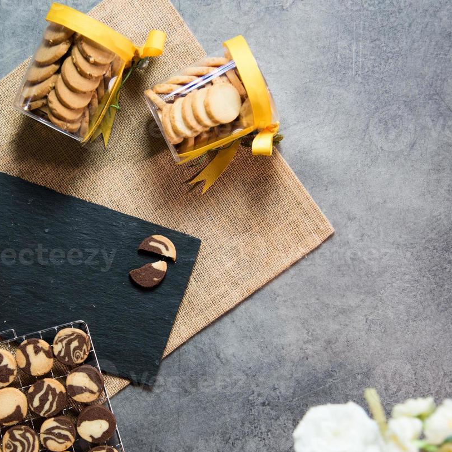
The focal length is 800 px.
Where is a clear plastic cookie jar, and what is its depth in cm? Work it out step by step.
Position in the image: (215, 104)
Opposite edges: (156, 121), (269, 89)
Span in the image = √((269 - 156)² + (121 - 89)²) = 117 px
Real span ≈ 10.5 cm
Depth = focal length × real span / span in the image = 800 × 10.5 / 117 = 71.8 cm
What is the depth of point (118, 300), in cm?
76.2
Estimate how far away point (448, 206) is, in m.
0.781
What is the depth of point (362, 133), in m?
0.778
